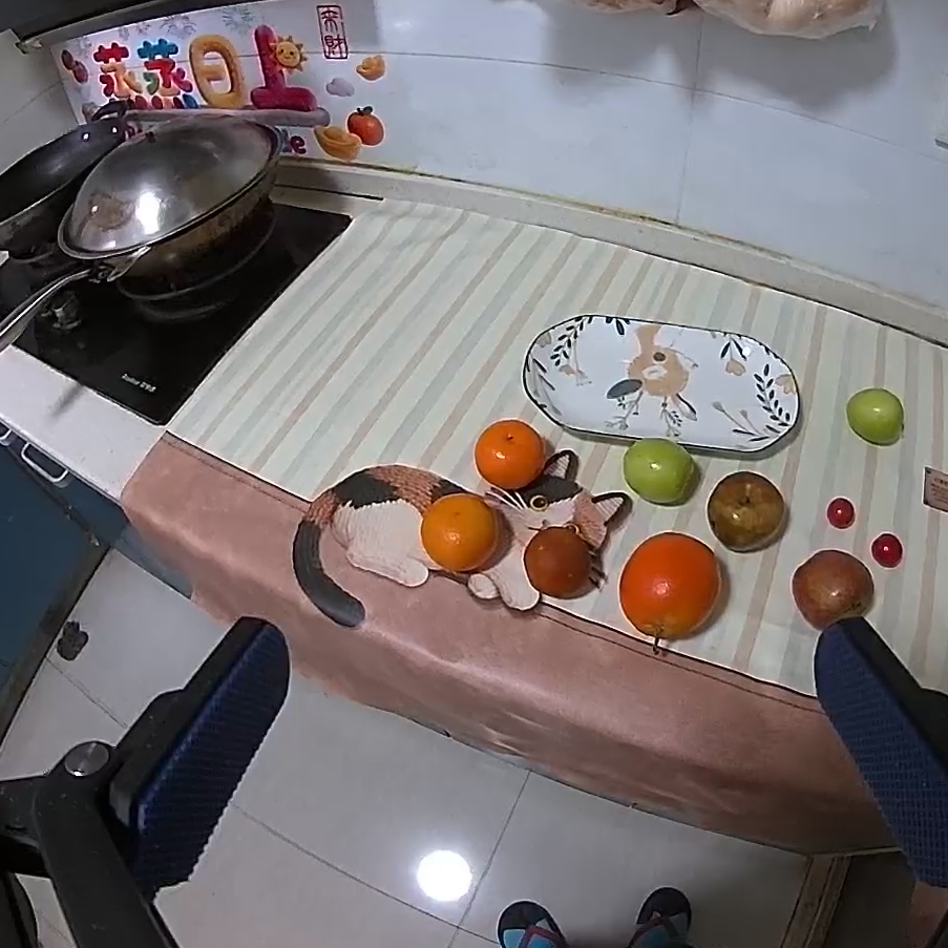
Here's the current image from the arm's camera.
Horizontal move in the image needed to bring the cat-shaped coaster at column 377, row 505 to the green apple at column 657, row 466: right.
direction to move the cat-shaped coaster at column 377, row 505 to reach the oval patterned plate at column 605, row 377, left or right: right
